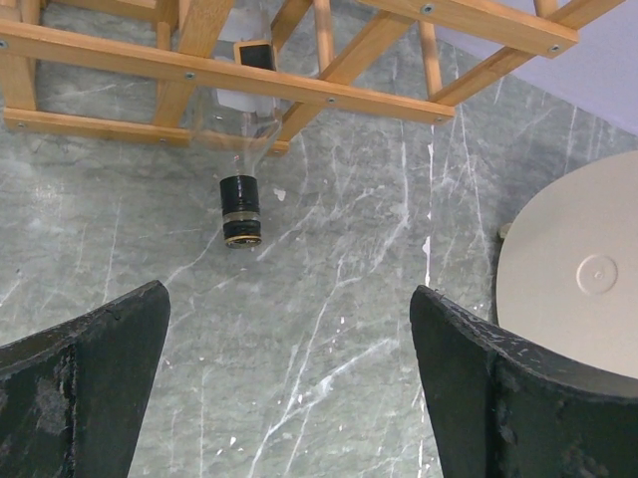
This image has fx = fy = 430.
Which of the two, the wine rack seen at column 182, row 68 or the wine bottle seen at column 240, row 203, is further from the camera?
My answer is the wine bottle.

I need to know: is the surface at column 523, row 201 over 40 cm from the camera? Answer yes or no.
yes

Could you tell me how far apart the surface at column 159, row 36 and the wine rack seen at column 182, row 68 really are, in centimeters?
Roughly 15.0 cm.

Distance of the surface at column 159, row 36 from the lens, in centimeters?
About 38.4 cm from the camera.

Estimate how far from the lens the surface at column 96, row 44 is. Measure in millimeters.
Looks like 245 mm.

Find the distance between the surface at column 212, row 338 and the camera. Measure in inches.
Its depth is about 14.2 in.

